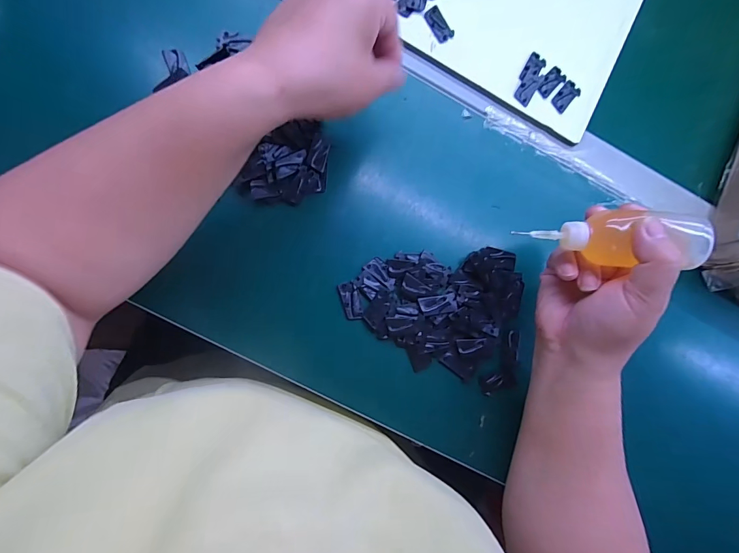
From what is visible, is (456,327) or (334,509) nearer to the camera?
(334,509)

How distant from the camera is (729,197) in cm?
38.5

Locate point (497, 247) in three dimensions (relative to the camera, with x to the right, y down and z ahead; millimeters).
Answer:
(121, -28, 365)

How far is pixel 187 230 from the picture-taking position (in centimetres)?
27.4

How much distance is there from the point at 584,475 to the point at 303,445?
0.680ft

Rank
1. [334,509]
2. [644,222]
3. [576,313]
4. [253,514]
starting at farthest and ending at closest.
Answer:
[576,313] → [644,222] → [334,509] → [253,514]

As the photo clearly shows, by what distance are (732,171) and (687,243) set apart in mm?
228

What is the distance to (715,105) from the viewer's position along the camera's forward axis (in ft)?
1.54

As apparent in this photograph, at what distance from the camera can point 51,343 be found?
0.623ft

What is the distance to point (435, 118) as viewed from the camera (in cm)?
36.7

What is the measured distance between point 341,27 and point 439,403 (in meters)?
0.30

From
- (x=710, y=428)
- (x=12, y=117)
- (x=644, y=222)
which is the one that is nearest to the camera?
(x=644, y=222)

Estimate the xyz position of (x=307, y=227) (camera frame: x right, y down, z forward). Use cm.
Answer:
(-5.6, -4.4, 34.6)

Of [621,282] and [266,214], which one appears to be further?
[266,214]

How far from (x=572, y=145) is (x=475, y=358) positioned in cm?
23.2

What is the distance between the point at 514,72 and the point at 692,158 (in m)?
0.26

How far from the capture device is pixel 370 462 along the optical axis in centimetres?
24.1

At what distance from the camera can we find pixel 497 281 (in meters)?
0.35

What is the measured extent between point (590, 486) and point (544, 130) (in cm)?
31.1

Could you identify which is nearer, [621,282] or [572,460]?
[621,282]

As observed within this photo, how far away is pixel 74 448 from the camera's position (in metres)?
0.15

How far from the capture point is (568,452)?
0.28 meters

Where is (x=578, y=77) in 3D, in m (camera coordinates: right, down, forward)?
(0.208, -0.198, 0.381)
